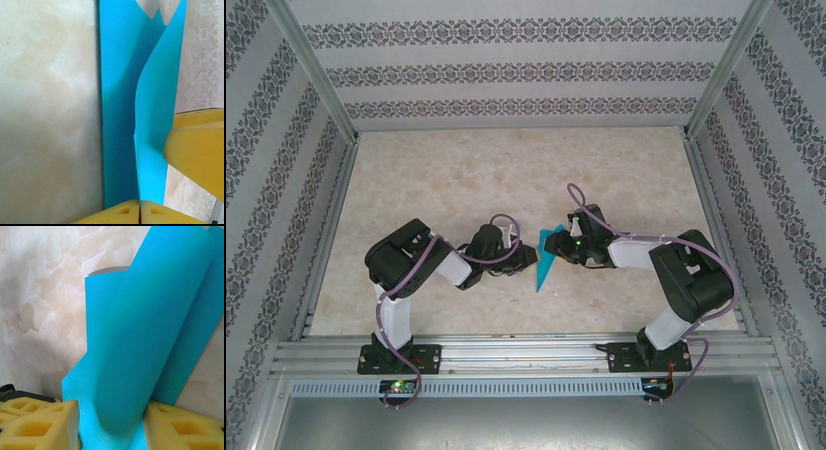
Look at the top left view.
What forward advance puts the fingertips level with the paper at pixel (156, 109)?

About 1.2 in, forward only.

